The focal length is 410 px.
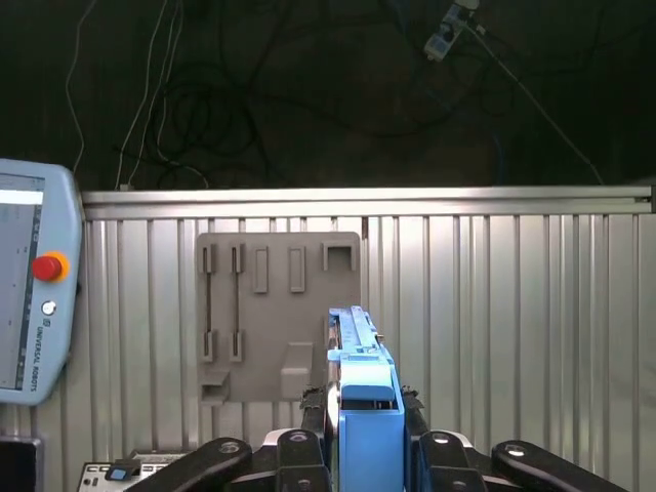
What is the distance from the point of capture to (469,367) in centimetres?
53.2

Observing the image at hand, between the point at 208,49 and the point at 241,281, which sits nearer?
the point at 241,281

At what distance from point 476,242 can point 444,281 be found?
66 millimetres

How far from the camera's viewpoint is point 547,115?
137.2 centimetres

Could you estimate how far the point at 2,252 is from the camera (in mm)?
490

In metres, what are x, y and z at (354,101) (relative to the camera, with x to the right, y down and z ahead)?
(0.088, -0.499, 1.355)

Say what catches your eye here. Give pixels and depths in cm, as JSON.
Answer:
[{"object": "disk", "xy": [364, 395], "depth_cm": 13.4}, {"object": "pendant", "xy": [32, 308], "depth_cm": 48.8}]

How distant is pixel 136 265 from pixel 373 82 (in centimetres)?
109.1

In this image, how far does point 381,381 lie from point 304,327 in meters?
0.390

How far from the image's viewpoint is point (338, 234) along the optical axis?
523 millimetres

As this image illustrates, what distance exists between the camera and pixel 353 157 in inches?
53.62

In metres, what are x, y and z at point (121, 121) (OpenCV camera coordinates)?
(-0.701, -0.440, 1.365)

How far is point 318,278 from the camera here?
51.8 cm

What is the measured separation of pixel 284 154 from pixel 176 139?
14.48 inches

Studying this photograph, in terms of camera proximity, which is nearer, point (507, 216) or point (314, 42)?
point (507, 216)

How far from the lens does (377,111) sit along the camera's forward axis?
1.358 m

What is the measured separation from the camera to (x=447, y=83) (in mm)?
1359
